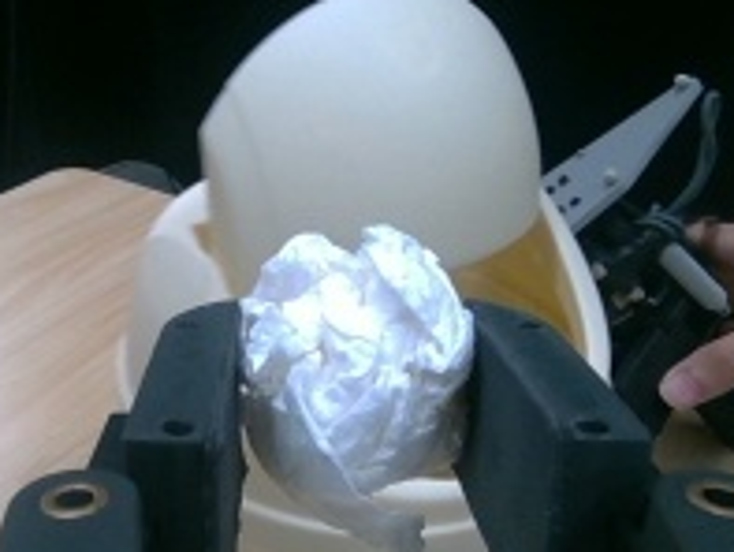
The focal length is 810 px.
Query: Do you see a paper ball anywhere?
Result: Yes
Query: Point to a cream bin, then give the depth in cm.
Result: (355,158), 18cm
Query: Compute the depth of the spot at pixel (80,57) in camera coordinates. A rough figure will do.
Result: It's 147cm away.
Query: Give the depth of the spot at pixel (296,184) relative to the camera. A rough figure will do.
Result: Close to 17cm.
